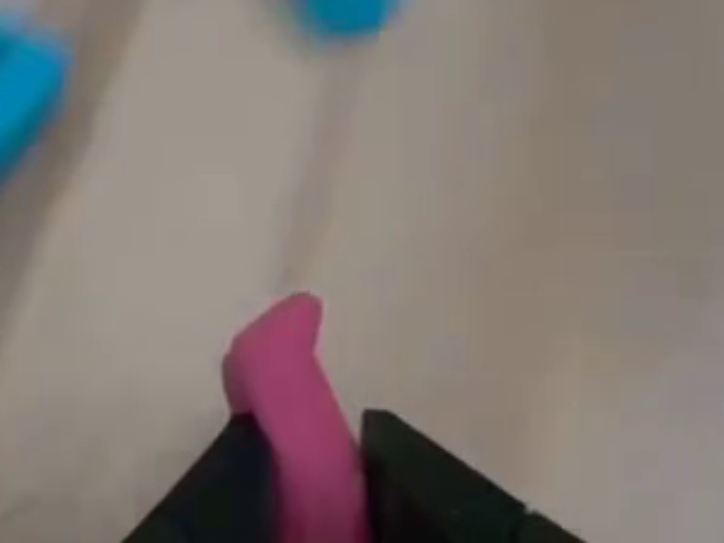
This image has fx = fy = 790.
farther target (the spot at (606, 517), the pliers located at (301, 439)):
the spot at (606, 517)
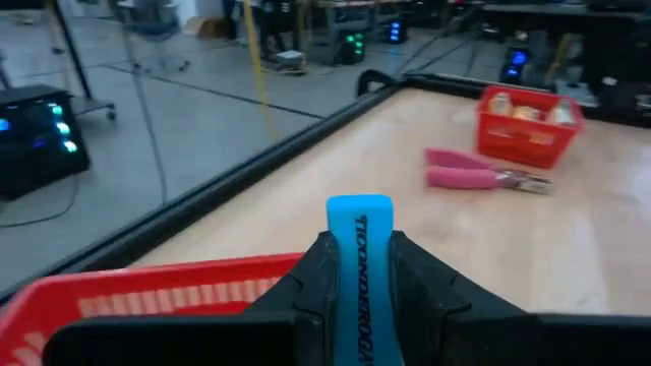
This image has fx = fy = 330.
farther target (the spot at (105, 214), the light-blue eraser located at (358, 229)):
the spot at (105, 214)
